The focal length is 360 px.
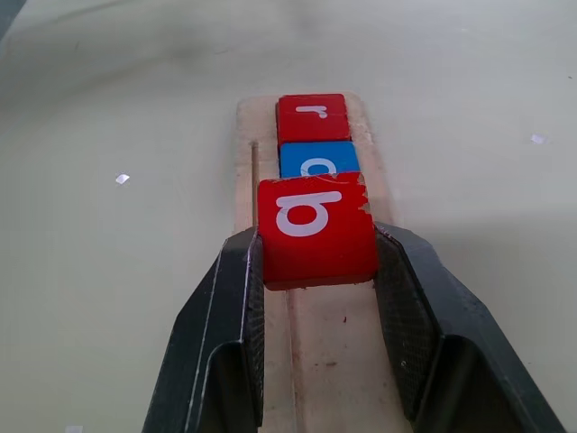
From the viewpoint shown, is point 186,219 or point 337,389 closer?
point 337,389

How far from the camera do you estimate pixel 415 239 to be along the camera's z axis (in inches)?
3.27

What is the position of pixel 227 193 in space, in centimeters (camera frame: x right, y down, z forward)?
(-2.4, -1.0, 15.1)

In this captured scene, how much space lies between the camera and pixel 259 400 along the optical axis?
70 mm

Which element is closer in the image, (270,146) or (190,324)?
(190,324)

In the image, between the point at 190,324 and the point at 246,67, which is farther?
the point at 246,67

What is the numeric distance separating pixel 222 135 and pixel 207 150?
0.011 metres

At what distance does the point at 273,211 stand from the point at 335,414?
62mm

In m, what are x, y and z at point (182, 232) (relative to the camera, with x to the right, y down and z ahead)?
(-0.040, 0.006, 0.141)

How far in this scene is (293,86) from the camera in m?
0.189

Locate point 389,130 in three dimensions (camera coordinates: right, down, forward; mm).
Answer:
(51, -41, 170)

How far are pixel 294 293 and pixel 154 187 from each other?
0.078 m

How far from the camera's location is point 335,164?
14.4 cm

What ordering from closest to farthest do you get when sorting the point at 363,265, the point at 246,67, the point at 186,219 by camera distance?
the point at 363,265, the point at 186,219, the point at 246,67

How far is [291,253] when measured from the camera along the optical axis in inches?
3.69

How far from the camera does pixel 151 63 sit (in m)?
0.203

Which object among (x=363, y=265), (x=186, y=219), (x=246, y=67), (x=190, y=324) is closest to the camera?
(x=190, y=324)

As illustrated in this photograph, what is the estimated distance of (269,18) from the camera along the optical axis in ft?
0.743

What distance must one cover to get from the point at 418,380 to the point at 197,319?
0.138 feet

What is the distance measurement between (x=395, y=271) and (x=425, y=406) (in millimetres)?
27

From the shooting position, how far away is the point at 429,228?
139 millimetres

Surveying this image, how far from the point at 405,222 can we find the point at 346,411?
0.240 feet

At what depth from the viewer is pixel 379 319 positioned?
11.6cm
